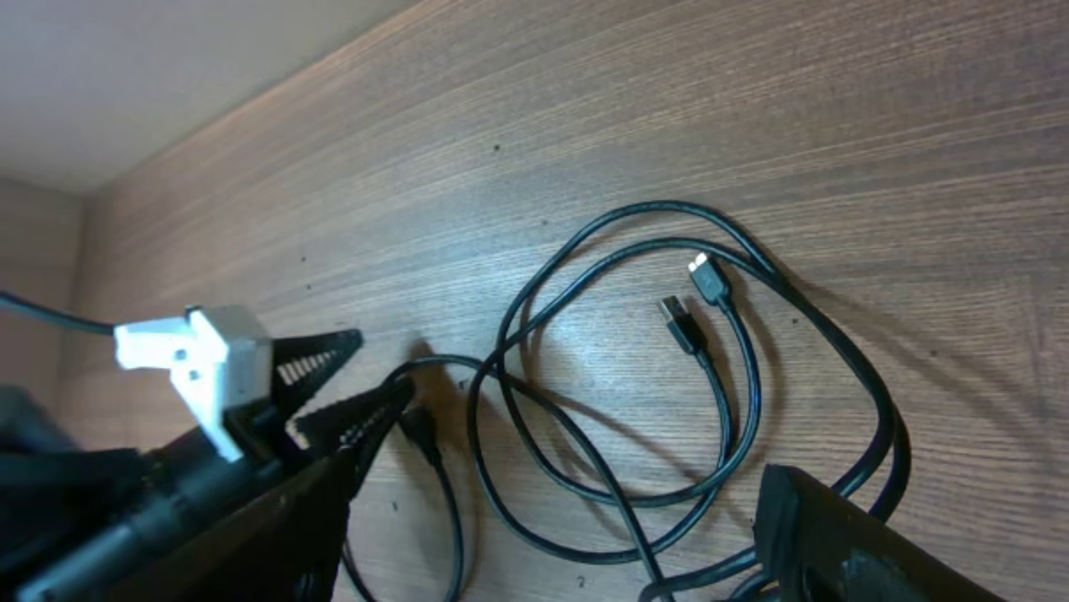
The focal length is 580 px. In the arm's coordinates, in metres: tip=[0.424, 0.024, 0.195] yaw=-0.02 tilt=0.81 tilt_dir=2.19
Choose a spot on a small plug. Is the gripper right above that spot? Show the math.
Small plug: at (685, 330)
Going straight down, the gripper lands at: (797, 429)
Offset right in the picture ≈ -0.050 m
Offset up in the picture ≈ 0.049 m
Picture right, in the arm's axes = (cos(yaw), sin(yaw)) = (cos(-0.02), sin(-0.02)) = (1.000, -0.020)
Picture up, in the arm's axes = (-sin(yaw), cos(yaw)) = (0.020, 1.000)
Move = offset right · picture right + offset up · picture up = -0.050 · (1.000, -0.020) + 0.049 · (0.020, 1.000) = (-0.049, 0.050) m
New position = tip + move = (0.424, 0.024) + (-0.049, 0.050) = (0.375, 0.074) m
Length of the move = √((-0.049)² + 0.050²) = 0.070 m
Lined up (within 0.02 m)? 0.070 ≥ 0.02, so no
